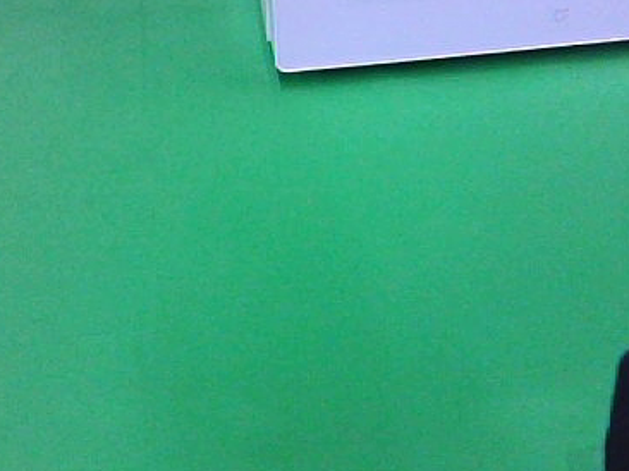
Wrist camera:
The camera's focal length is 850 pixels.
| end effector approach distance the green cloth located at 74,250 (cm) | 32.7 |
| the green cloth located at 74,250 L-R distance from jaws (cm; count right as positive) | -10.7 |
